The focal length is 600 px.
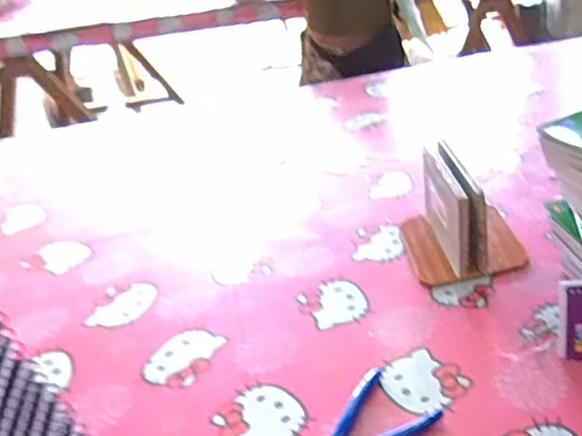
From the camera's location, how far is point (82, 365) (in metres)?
0.691

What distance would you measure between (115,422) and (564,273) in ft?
1.626

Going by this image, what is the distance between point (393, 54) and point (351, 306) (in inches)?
56.51

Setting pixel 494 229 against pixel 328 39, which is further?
pixel 328 39

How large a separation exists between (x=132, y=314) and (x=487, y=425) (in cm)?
43.6

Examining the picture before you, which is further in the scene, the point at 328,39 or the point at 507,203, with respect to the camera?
the point at 328,39

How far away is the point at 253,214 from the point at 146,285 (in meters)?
0.189

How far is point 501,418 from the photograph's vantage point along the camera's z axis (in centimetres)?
50.9

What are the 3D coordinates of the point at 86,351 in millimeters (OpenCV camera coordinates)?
(-217, 148, 710)

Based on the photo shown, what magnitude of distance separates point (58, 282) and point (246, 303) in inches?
10.25

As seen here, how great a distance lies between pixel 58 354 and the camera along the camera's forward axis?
71.5 cm

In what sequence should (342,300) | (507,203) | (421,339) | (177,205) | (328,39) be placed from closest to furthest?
(421,339) < (342,300) < (507,203) < (177,205) < (328,39)

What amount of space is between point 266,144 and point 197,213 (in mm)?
285

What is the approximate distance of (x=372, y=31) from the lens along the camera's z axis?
5.934 ft

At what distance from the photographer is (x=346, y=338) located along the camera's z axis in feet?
2.104

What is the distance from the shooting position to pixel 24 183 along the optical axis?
1.127m

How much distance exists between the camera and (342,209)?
0.859 m

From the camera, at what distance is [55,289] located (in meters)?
0.817

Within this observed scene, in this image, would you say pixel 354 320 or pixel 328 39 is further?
pixel 328 39

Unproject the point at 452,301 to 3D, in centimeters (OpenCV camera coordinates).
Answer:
(18.1, 9.4, 65.1)

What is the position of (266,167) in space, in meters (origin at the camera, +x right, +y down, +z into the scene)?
(-0.035, -0.083, 1.051)

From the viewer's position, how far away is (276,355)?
64.0cm

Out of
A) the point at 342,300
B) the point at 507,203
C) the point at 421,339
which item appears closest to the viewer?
the point at 421,339
